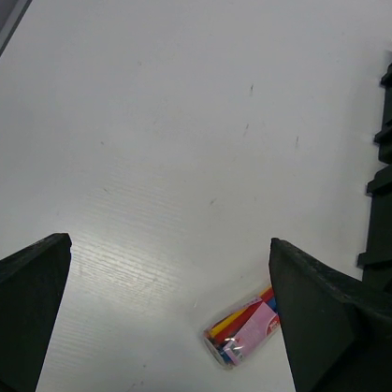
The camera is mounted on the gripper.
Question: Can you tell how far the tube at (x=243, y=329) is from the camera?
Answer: 13.1 in

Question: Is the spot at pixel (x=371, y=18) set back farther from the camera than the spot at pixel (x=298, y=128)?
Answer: yes

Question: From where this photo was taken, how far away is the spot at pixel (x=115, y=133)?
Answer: 16.4 in

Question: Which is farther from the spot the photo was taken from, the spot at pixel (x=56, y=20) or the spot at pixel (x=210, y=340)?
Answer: the spot at pixel (x=56, y=20)

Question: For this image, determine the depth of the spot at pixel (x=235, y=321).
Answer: 13.2 in

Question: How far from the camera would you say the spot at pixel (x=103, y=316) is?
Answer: 14.1 in

